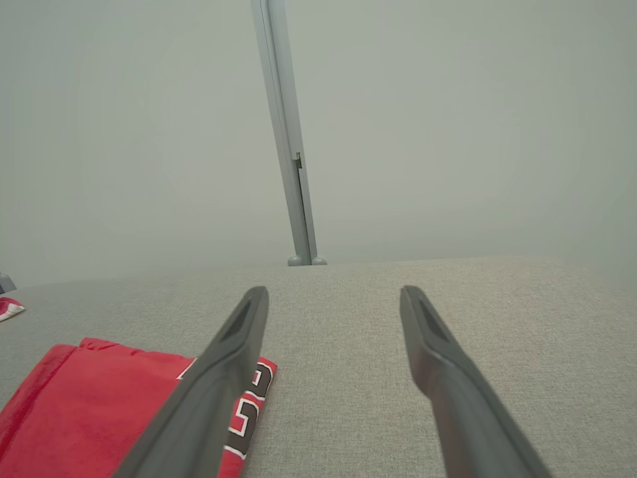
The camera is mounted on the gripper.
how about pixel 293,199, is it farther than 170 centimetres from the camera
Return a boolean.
False

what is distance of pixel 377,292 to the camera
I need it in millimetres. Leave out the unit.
426

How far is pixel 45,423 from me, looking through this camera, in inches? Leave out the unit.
9.5

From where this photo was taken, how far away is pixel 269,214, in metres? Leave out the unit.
0.840

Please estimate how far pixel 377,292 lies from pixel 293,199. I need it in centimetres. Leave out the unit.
44.8

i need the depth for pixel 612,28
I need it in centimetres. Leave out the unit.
57.1

